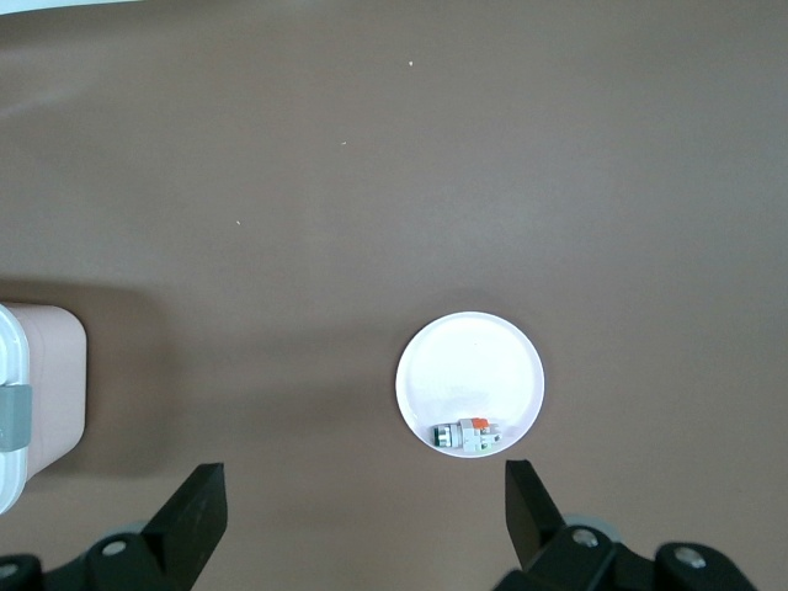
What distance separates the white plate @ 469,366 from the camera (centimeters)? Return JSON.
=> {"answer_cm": 60.6}
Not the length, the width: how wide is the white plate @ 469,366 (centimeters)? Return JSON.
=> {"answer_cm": 18.3}
